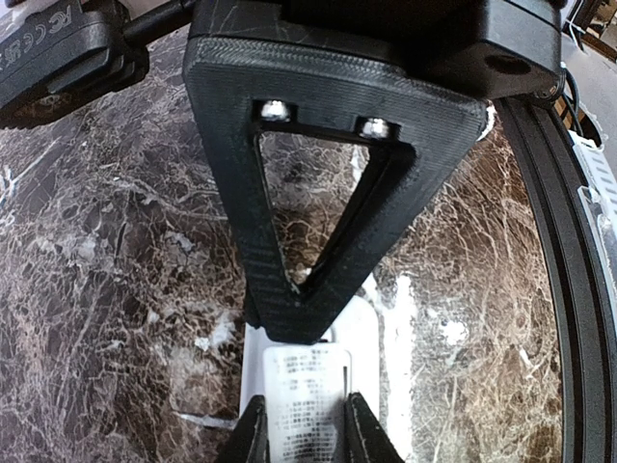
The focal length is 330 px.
### From this vantage point, how far off is the black rail at x=569, y=289, in cm?
14.5 cm

### From this vantage point, how far off is the spot at x=461, y=29, in cm?
4.2 cm

### From this vantage point, how far off is the spot at x=163, y=112, in cm?
18.7 cm

